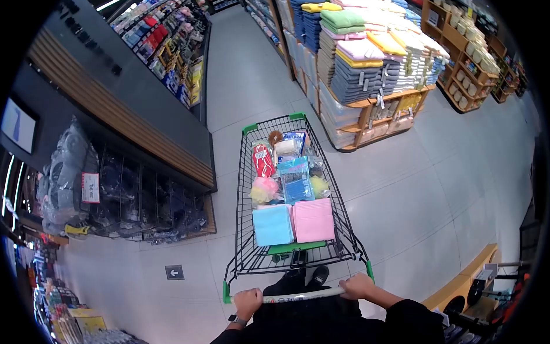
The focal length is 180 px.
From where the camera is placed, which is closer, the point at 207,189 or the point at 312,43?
the point at 312,43

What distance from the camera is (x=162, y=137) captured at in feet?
3.737

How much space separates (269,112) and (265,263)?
1573mm

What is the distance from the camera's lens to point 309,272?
3.958 ft

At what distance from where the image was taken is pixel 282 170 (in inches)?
35.56

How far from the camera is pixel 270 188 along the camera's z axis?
834mm

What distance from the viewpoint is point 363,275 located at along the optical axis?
0.429m

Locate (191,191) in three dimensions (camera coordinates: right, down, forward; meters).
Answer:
(-0.712, 0.165, 1.424)

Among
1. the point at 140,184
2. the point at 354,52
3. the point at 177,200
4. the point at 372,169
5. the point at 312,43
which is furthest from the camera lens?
the point at 372,169

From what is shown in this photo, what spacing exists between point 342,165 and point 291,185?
2.770ft

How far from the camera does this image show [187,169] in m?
1.323

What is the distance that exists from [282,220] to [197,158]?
1127 mm

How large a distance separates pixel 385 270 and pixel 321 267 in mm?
550

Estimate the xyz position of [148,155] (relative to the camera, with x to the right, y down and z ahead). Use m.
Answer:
(-0.816, -0.116, 0.949)

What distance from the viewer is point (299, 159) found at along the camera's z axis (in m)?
0.880

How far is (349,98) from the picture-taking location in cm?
95.6

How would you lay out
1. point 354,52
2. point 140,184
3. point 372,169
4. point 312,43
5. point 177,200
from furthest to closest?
1. point 372,169
2. point 177,200
3. point 312,43
4. point 140,184
5. point 354,52

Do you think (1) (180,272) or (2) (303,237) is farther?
(1) (180,272)

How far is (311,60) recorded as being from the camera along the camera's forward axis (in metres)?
1.108

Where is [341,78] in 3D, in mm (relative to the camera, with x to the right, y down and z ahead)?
(369, -518, 851)

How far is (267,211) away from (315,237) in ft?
0.847

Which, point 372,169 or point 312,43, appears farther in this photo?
point 372,169

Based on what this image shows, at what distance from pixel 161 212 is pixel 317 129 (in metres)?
1.541
